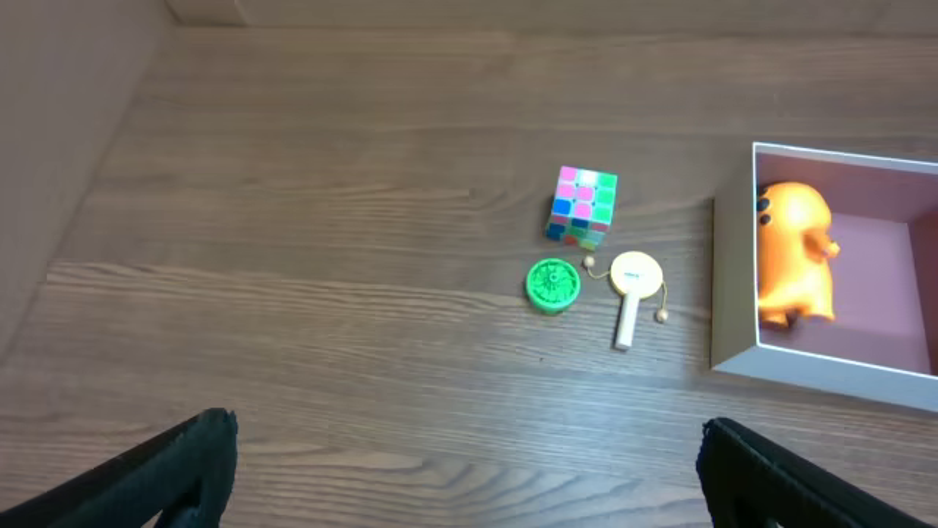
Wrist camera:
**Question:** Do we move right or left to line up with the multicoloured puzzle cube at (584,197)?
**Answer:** Right.

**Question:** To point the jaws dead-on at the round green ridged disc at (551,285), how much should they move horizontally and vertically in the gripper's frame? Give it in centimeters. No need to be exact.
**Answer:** Right 8 cm / down 15 cm.

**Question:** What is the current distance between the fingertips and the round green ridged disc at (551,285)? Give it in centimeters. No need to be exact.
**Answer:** 37 cm.

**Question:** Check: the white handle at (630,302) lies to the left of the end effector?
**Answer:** No.

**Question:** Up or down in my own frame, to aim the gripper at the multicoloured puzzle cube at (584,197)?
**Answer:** Down.

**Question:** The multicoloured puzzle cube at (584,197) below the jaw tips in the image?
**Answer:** No.

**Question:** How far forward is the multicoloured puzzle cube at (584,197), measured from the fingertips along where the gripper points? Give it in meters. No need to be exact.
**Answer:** 0.37 m.

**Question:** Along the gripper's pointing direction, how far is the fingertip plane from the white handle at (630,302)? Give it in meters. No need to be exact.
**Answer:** 0.33 m.

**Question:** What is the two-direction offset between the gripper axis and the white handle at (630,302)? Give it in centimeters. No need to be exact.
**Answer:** Right 15 cm / down 16 cm.

